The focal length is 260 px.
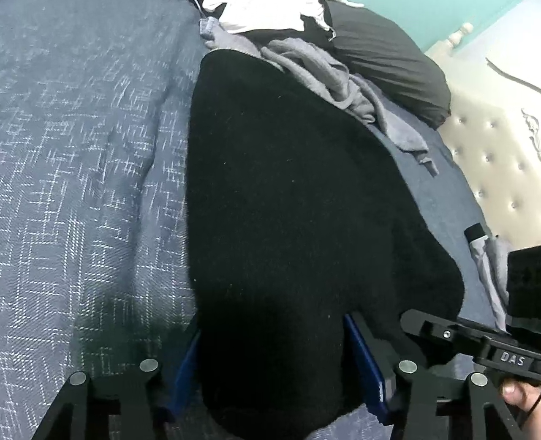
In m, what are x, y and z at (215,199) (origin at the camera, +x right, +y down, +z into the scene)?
(-0.028, -0.011, 0.130)

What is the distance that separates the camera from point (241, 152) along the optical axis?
0.491 feet

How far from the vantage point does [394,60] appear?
0.642 metres

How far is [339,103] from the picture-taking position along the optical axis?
40.8 cm

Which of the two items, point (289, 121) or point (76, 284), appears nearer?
point (76, 284)

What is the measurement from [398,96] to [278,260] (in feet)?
2.881

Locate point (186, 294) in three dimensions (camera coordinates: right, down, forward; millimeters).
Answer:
(-47, 40, 135)

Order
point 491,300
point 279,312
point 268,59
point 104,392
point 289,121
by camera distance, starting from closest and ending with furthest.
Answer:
point 104,392, point 279,312, point 289,121, point 268,59, point 491,300

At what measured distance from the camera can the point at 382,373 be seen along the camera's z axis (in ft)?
0.212

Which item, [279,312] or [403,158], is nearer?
[279,312]

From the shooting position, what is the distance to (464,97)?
753mm

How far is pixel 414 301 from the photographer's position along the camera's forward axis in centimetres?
17.5

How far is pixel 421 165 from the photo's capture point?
571mm

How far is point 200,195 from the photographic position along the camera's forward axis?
0.134 metres

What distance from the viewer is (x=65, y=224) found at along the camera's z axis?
4.31 inches

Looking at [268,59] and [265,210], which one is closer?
[265,210]

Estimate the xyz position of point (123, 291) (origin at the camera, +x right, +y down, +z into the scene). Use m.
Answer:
(-0.075, 0.035, 0.114)

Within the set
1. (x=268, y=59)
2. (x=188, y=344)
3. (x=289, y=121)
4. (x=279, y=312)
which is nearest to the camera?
(x=188, y=344)

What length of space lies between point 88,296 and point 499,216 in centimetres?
101.0

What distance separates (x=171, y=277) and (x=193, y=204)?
4.2 cm

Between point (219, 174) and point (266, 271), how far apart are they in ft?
0.197

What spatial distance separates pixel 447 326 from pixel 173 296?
180mm

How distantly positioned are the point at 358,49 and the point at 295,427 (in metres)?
0.814
